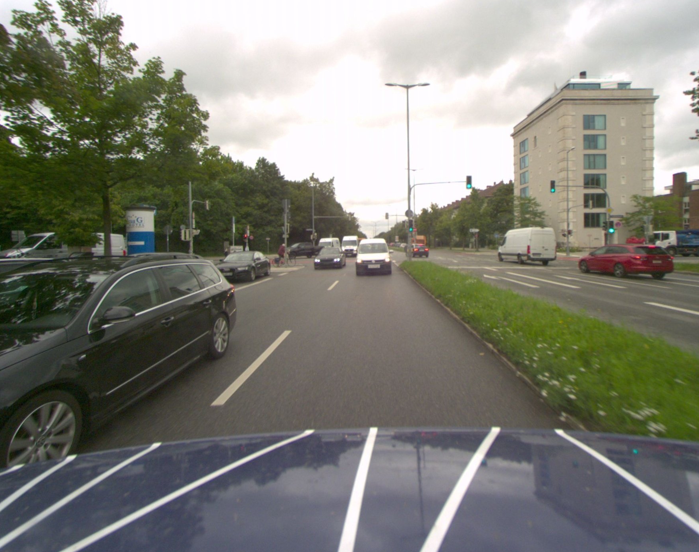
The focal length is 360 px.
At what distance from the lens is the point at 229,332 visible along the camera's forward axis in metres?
5.78

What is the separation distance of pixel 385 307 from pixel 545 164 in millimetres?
57137

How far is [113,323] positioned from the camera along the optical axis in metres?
3.89

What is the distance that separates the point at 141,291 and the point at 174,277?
2.20 ft

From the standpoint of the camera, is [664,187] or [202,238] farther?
[664,187]

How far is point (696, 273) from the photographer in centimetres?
1639

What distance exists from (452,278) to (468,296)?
179 inches

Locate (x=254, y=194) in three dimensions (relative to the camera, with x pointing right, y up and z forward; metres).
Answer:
(-16.65, 14.55, 64.41)

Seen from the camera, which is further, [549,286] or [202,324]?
[549,286]

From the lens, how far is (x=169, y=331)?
4126 mm

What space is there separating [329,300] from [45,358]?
8197mm

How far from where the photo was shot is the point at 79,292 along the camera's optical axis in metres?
3.52

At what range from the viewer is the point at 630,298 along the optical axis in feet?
31.5

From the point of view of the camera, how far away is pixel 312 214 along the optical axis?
6294 centimetres

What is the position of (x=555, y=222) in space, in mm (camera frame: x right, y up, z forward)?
(31244, 8111, 52225)

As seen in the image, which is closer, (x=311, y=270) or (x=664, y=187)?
(x=311, y=270)

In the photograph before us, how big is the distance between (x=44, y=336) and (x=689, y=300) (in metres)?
13.6

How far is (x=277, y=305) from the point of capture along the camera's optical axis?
10.4m

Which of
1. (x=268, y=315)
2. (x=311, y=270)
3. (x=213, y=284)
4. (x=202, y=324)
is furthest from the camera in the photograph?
(x=311, y=270)

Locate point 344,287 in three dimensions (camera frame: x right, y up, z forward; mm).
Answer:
(-129, -411, 13922)

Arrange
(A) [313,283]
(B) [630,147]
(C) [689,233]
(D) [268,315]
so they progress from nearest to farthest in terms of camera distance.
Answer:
1. (D) [268,315]
2. (A) [313,283]
3. (C) [689,233]
4. (B) [630,147]

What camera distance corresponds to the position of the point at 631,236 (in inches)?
1928

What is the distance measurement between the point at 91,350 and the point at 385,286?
11269 millimetres
